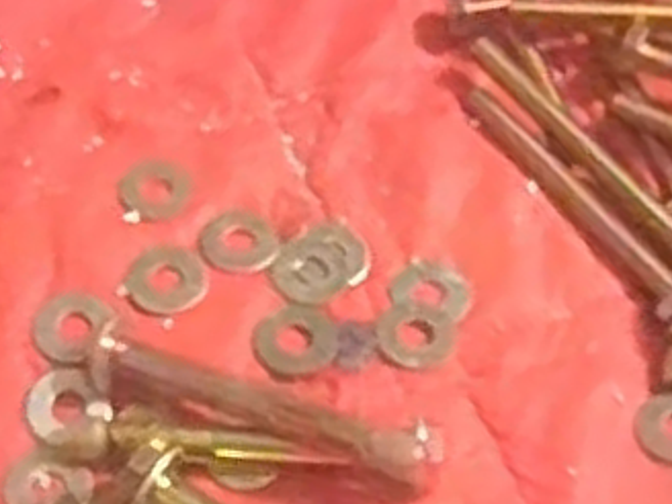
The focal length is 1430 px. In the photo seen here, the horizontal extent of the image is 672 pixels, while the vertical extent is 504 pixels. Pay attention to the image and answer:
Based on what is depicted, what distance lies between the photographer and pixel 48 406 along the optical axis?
41.2cm

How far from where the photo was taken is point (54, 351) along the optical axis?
0.424 meters

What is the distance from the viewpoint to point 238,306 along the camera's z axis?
438 millimetres

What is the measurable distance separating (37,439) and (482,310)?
140 mm

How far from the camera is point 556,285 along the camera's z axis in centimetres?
45.2

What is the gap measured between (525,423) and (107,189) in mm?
149

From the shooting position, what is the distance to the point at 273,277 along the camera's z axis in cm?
44.5

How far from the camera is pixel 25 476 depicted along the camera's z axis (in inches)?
15.78

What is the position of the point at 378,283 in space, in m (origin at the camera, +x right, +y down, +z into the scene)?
(0.013, 0.010, 0.448)

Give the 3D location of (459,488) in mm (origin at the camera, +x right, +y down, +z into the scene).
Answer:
(34, 65, 405)

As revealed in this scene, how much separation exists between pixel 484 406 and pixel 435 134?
0.103m

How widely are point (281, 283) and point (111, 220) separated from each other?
5.8cm

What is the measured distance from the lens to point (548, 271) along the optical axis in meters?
0.454

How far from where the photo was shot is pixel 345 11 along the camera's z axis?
0.508 m

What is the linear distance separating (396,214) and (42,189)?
0.115m

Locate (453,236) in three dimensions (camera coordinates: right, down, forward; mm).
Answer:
(37, -5, 460)

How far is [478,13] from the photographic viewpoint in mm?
503
